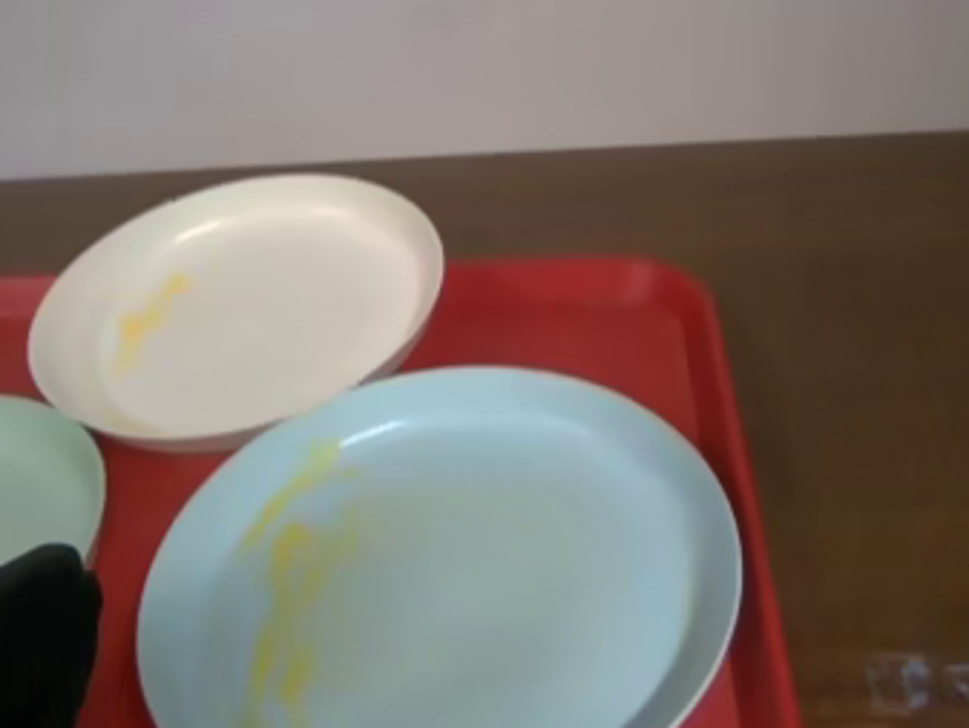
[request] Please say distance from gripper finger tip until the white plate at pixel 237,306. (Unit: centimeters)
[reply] 38.8 cm
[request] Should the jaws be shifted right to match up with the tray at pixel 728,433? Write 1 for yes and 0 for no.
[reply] 1
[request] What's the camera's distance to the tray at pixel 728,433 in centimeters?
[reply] 34.8 cm
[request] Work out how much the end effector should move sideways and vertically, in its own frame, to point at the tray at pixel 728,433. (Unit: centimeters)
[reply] right by 7.2 cm / down by 13.3 cm
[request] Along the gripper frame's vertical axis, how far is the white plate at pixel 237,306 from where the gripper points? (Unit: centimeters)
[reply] down by 14.0 cm
